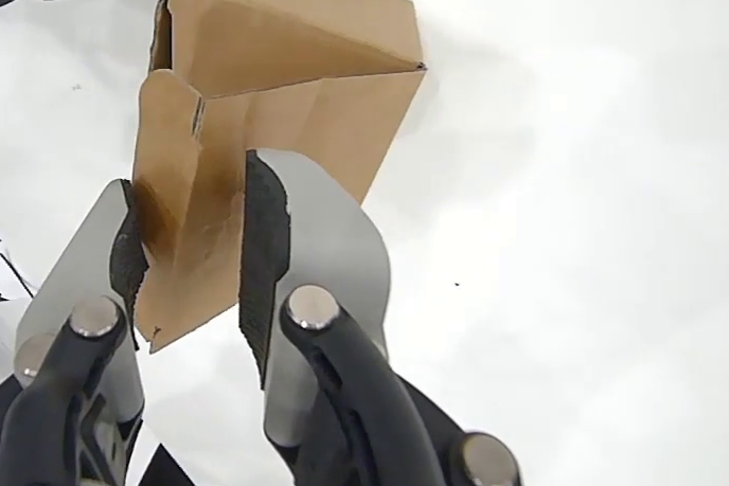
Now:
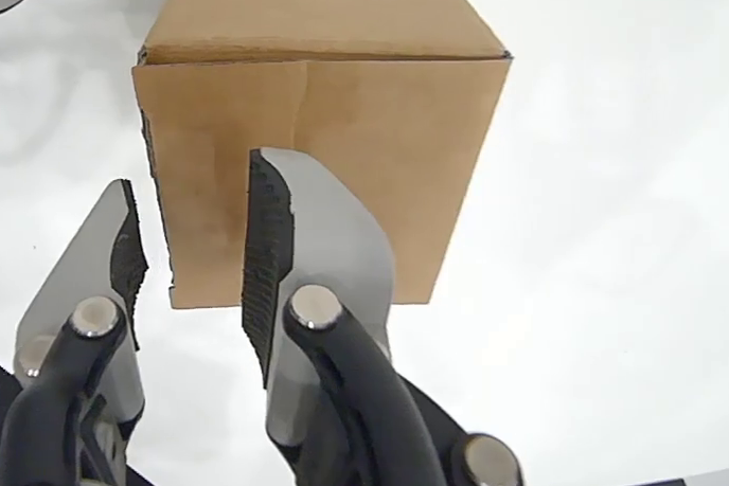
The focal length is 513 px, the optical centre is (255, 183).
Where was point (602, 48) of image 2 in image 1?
[642, 62]
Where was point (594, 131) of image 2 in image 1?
[643, 145]
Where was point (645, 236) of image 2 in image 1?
[709, 261]
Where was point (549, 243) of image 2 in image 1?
[605, 261]
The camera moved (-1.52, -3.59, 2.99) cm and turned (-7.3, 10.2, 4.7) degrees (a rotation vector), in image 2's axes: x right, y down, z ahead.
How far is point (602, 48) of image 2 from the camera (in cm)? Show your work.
Match in image 1: (642, 62)
Lens distortion: too large to triangulate
Depth ~ 18.4 cm
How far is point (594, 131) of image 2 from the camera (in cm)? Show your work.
Match in image 1: (643, 145)
Lens distortion: too large to triangulate
Depth ~ 20.5 cm
